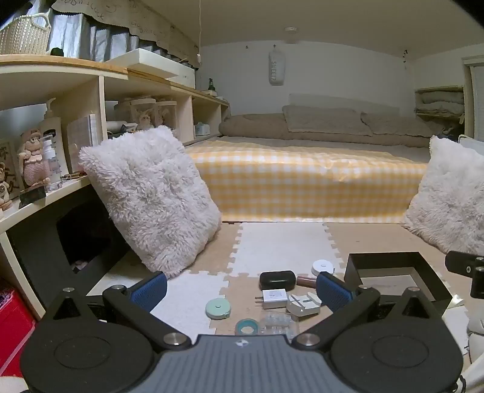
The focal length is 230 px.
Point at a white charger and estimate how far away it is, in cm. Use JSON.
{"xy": [274, 298], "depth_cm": 41.2}
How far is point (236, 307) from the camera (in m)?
0.425
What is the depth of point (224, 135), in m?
1.709
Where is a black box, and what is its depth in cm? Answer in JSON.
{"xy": [394, 271], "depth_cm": 44.2}
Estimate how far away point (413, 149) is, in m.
1.482
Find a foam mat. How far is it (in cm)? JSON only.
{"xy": [281, 241], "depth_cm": 65.3}
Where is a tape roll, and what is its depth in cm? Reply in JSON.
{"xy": [247, 326], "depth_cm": 37.6}
